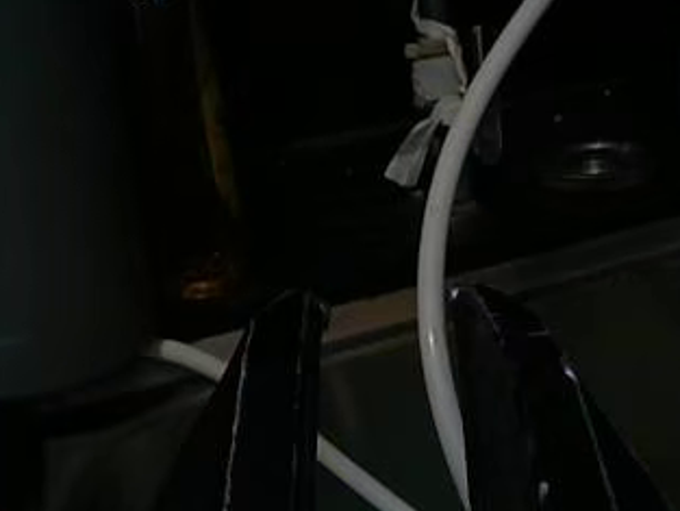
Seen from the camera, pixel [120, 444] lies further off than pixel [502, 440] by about 328 mm.
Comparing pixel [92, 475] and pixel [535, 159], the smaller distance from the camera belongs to pixel [92, 475].
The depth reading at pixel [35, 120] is 354 mm.
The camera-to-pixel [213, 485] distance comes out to 74 mm.
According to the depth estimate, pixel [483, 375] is 92 mm from the camera.
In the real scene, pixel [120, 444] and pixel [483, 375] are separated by 348 mm, point to point.
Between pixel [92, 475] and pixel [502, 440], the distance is 347 mm.
